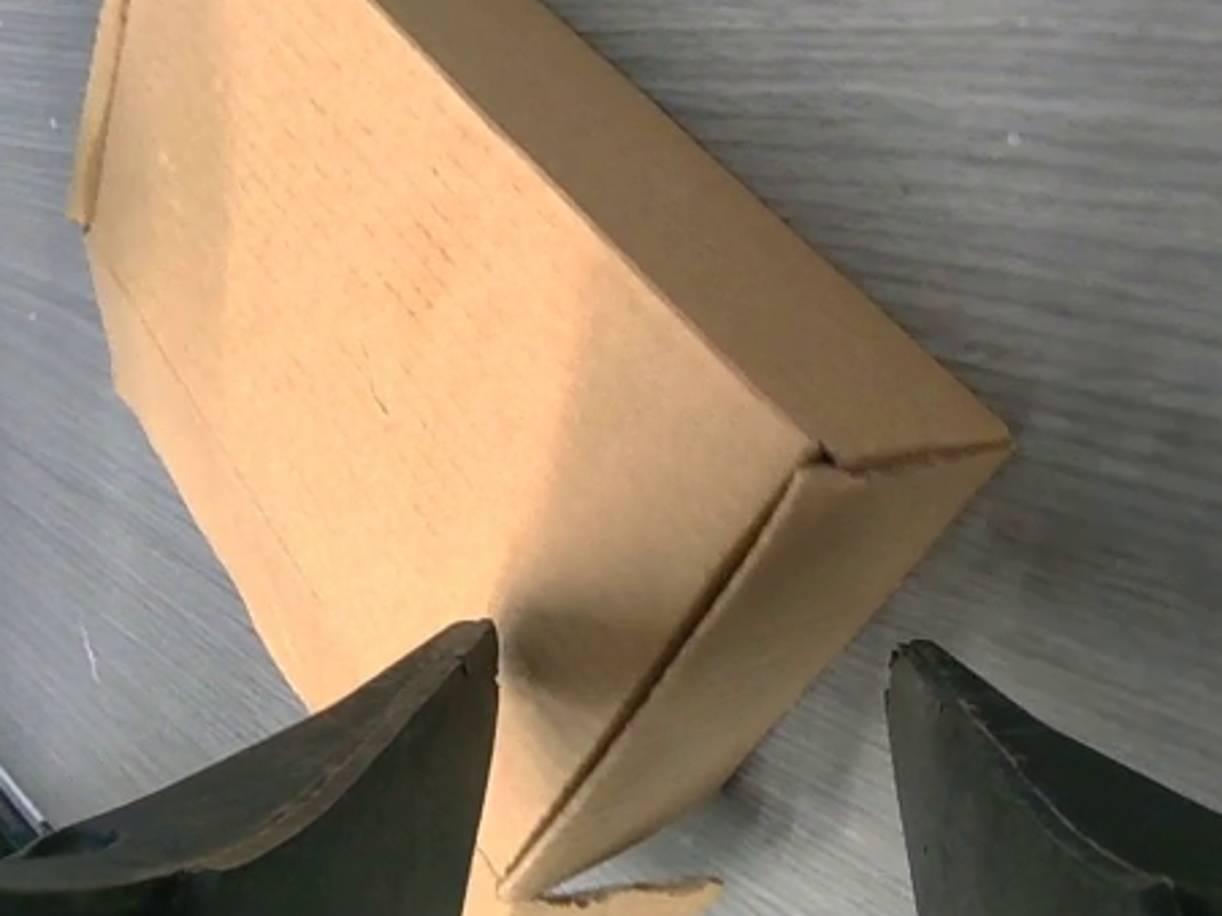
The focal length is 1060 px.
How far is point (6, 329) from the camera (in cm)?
40.3
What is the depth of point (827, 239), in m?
0.170
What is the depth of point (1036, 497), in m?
0.153
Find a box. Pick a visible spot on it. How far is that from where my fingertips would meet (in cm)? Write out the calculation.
Where the fingertips would meet: at (688, 653), depth ≈ 14.9 cm
Box: at (467, 348), depth ≈ 14.8 cm
Ahead = object depth - fingertip depth = 14.8 - 14.9 = -0.1 cm
Right of the fingertips ≈ -3.1 cm
Down from the fingertips ≈ -4.3 cm
Total distance = √(ahead² + right² + down²) = √((-0.1)² + (-3.1)² + (-4.3)²) = 5.3 cm
